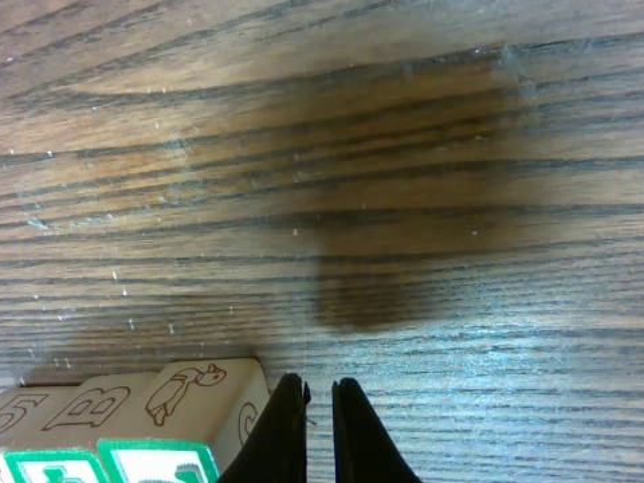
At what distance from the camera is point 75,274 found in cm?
12.5

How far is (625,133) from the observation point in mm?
82

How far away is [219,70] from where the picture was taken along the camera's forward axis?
3.80 inches

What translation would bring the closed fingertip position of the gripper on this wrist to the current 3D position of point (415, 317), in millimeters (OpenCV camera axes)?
(21, -16, 10)

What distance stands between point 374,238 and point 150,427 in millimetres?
68

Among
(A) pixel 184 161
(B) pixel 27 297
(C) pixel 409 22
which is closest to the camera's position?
(C) pixel 409 22

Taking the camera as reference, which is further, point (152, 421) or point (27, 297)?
point (27, 297)

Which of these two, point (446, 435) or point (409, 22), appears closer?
point (409, 22)

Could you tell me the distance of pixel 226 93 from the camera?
98 millimetres

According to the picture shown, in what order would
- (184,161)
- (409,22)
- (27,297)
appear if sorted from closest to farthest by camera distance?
(409,22) < (184,161) < (27,297)

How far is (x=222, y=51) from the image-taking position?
0.10 m

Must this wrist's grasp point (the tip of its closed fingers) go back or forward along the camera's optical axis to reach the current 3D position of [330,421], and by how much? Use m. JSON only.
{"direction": "forward", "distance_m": 0.027}

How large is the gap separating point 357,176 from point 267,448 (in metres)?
0.06

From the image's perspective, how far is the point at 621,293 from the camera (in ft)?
0.30

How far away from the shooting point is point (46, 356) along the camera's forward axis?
5.48 inches

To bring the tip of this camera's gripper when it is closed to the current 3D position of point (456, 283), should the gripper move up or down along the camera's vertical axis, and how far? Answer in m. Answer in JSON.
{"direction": "up", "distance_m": 0.025}

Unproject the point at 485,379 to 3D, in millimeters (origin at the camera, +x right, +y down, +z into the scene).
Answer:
(40, 34, 107)

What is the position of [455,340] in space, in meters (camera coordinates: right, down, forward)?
(0.032, 0.024, 0.105)

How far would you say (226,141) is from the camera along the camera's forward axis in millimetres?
101

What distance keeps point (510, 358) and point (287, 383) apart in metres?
0.05

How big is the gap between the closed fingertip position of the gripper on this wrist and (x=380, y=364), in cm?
2.2

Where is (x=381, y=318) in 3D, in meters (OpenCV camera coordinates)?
(0.015, 0.019, 0.108)

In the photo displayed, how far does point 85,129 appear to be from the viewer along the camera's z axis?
10.9cm
